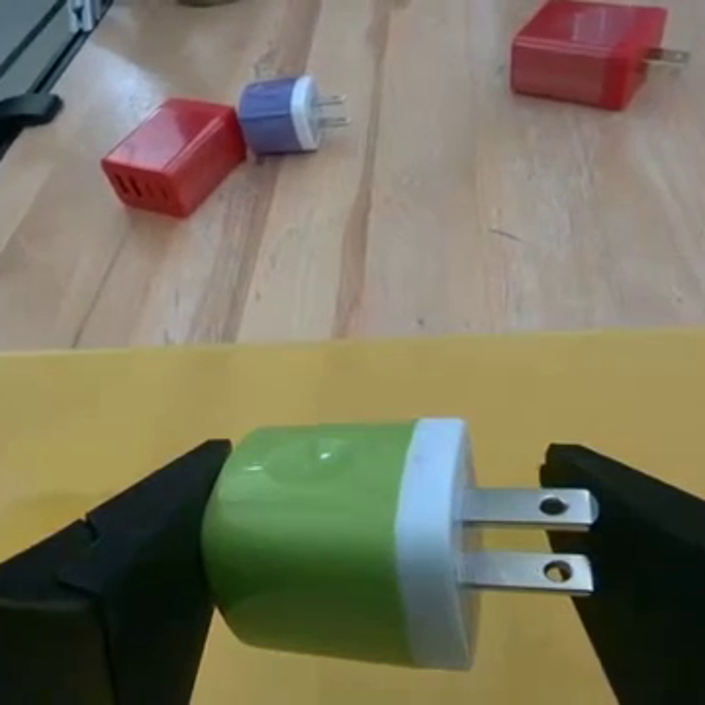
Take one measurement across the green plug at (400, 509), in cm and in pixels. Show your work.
Real size ≈ 3.3 cm
Opposite edges: (388, 663), (407, 421)
Size in the image = √((407 − 388)² + (663 − 421)²) = 243 px
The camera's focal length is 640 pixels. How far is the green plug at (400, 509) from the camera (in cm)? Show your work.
Depth = focal length × real size ÷ size in the image = 640 × 3.3 ÷ 243 = 8.7 cm
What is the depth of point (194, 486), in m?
0.086
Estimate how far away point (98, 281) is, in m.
0.284
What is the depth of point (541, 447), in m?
0.162
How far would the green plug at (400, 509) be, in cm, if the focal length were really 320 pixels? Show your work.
Depth = focal length × real size ÷ size in the image = 320 × 3.3 ÷ 243 = 4.3 cm
